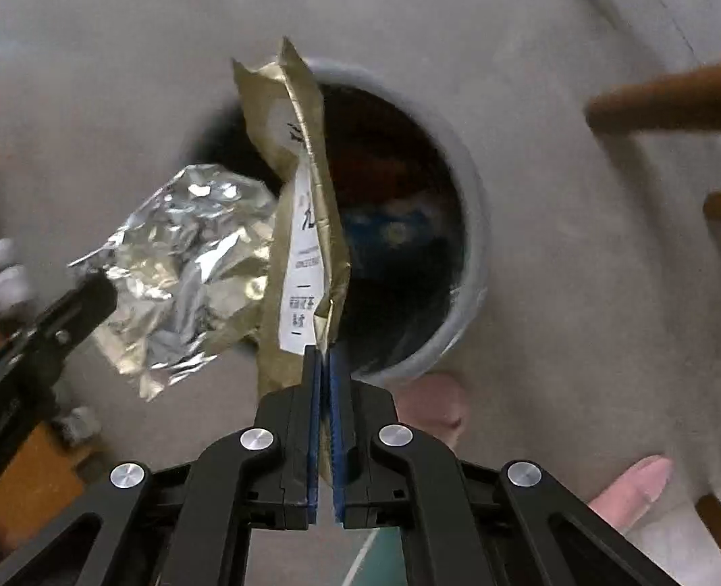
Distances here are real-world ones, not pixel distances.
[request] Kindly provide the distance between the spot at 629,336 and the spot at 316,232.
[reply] Just about 47.6 centimetres.
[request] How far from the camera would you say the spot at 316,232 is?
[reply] Close to 13.8 centimetres.
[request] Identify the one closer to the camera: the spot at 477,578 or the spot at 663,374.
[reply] The spot at 477,578.
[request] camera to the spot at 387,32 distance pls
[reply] About 41.5 centimetres.
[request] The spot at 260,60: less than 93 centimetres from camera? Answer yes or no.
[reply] Yes.
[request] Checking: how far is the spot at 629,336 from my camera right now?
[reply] Close to 44.3 centimetres.
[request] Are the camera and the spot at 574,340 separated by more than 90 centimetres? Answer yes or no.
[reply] No.
